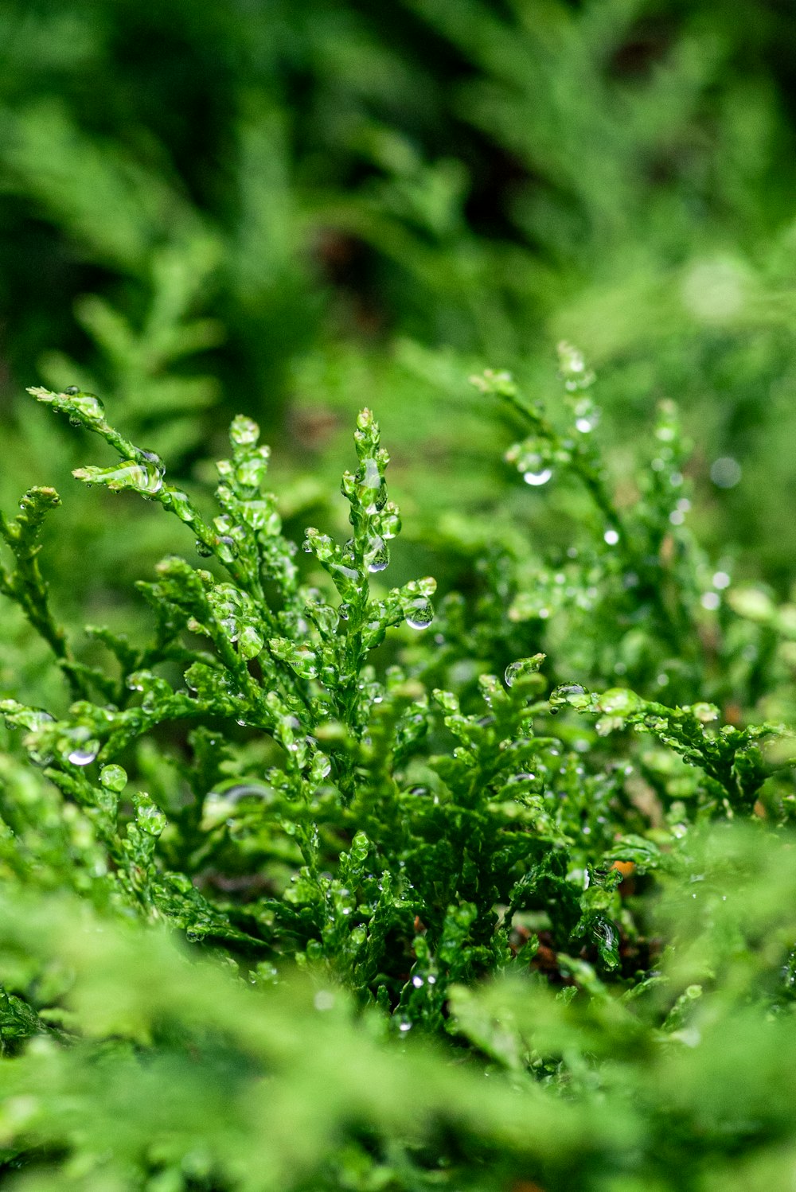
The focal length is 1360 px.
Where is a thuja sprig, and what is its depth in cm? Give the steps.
Position in the image: (357, 586)
Opposite edges: (342, 719), (371, 414)
Span in the image = √((371 − 342)² + (719 − 414)²) = 306 px
True span ≈ 4.0 cm
Distance from the camera = focal length × true span ÷ span in the image = 1360 × 4.0 ÷ 306 = 17.8 cm
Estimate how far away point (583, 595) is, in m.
0.21
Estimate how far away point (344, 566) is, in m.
0.18
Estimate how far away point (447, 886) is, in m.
0.18
